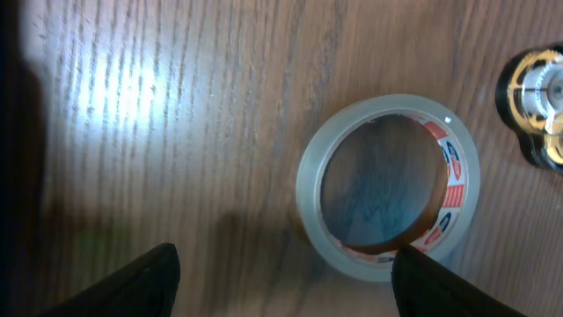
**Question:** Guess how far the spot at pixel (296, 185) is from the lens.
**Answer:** roughly 14.3 cm

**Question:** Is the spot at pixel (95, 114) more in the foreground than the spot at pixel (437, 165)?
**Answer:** yes

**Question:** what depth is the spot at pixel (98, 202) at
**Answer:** roughly 13.2 cm

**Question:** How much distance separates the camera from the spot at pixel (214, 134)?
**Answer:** roughly 13.5 cm

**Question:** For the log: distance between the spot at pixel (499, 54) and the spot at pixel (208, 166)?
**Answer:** roughly 16.2 cm

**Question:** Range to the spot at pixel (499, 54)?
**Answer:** roughly 14.9 cm

